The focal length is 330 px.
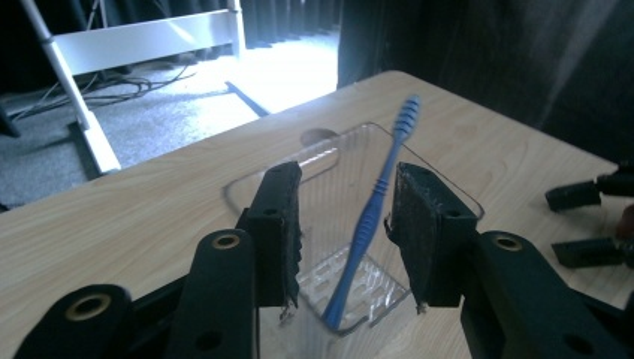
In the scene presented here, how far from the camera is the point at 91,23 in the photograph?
59.47 inches

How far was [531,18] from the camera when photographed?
41.86 inches

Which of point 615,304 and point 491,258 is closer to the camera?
point 491,258

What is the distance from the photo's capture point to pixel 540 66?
42.96 inches

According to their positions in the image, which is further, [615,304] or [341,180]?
[615,304]

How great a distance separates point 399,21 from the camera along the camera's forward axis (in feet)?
4.574

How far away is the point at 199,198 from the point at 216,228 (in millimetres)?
44

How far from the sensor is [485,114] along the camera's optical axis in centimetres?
47.0

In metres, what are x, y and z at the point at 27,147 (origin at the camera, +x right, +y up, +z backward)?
(-1.207, 0.136, -1.343)

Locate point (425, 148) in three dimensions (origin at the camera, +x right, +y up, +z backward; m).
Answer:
(0.133, 0.038, -0.398)

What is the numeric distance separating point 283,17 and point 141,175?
2.285 meters

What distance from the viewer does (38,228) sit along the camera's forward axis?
0.281 meters

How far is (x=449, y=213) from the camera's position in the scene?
0.076 m

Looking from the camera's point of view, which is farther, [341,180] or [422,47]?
[422,47]

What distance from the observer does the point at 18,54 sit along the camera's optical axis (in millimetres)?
1529

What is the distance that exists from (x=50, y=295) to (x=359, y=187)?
24.1cm

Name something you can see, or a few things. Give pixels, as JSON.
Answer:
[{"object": "blue toothbrush", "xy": [373, 214]}]

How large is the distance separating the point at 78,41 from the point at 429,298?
1.603 meters
